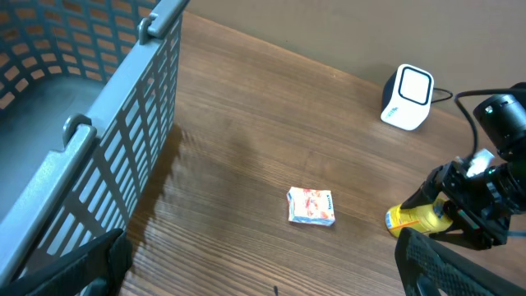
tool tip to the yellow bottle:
39 centimeters
